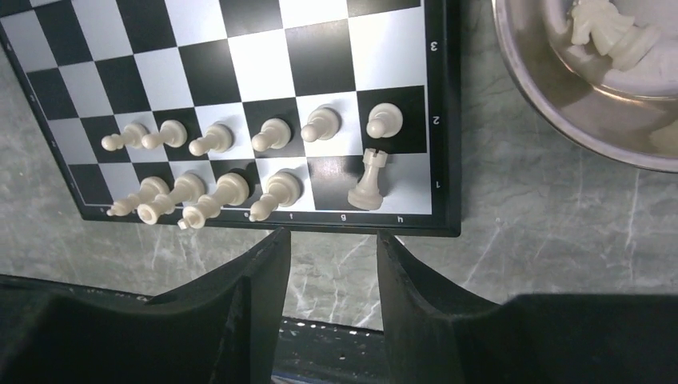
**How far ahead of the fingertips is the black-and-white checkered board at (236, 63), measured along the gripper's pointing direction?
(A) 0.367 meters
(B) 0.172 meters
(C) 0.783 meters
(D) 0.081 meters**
D

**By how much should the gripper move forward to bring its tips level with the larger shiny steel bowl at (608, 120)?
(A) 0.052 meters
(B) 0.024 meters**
B

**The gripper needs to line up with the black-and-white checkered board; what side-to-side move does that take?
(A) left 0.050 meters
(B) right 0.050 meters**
A

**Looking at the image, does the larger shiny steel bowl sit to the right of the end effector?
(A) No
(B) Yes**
B

